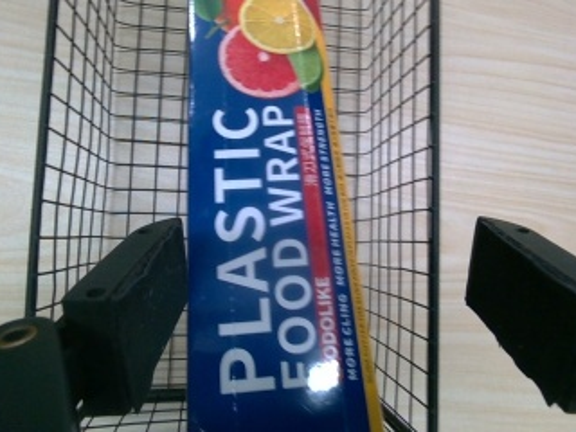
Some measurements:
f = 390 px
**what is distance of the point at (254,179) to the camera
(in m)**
about 0.119 metres

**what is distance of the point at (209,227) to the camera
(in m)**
about 0.112 metres

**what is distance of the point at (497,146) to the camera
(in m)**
about 0.254 metres

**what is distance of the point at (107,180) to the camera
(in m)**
about 0.208 metres

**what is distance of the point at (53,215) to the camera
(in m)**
about 0.203 metres

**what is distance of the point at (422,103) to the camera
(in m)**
about 0.245 metres

